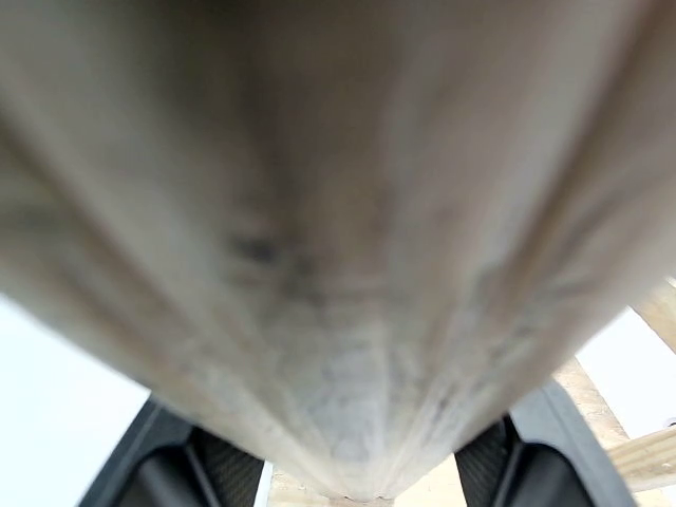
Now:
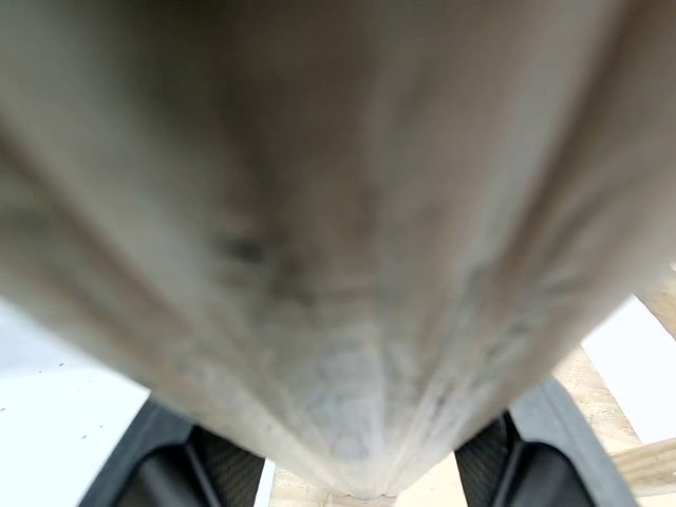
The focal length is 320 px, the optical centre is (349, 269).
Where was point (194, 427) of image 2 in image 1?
on the gripper
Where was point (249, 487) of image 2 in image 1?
on the gripper
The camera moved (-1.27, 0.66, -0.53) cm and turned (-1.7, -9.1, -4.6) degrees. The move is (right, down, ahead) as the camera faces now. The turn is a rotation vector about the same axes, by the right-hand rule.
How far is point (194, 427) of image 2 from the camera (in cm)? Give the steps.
Match in image 1: it moves with the camera, so can't triangulate
Depth ≈ 5.6 cm
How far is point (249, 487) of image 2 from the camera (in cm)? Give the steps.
Match in image 1: it moves with the camera, so can't triangulate
Depth ≈ 7.2 cm
